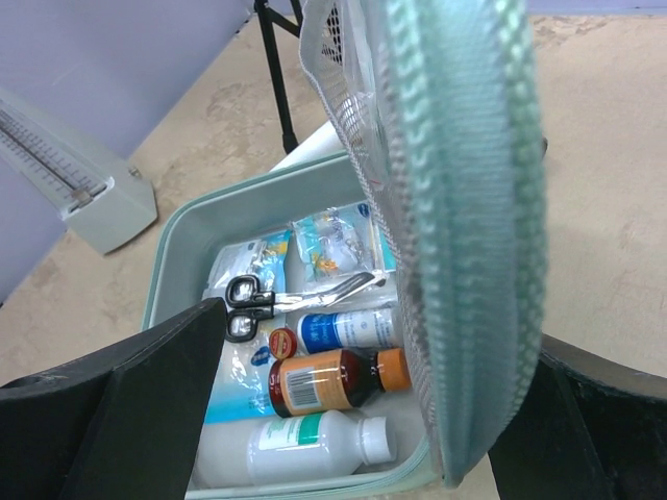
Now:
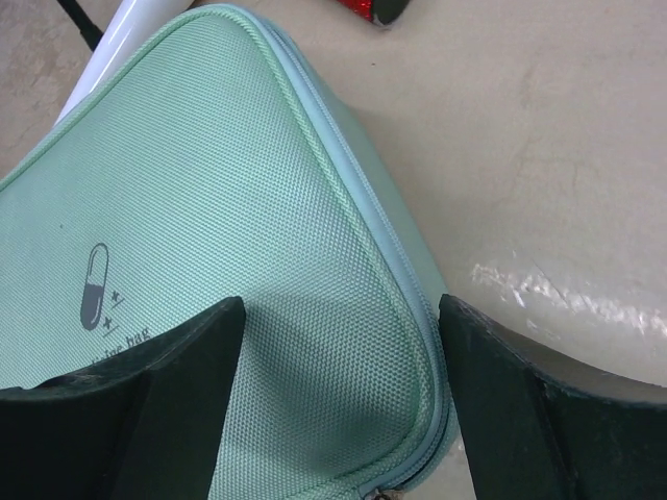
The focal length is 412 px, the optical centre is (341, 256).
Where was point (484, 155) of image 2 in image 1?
[589, 274]
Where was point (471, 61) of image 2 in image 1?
[582, 211]
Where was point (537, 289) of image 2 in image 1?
hidden
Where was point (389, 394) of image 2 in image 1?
hidden
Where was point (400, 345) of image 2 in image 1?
hidden
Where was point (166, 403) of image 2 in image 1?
on the gripper
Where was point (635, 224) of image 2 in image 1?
out of view
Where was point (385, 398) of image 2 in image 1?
hidden
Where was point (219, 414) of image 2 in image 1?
on the gripper
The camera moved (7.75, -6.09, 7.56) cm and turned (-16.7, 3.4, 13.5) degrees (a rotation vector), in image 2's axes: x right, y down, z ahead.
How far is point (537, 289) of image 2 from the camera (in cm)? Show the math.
In image 1: hidden, so can't triangulate
Depth by eye: about 20.7 cm
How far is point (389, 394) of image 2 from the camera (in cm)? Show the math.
In image 1: hidden, so can't triangulate
Depth by eye: about 13.4 cm
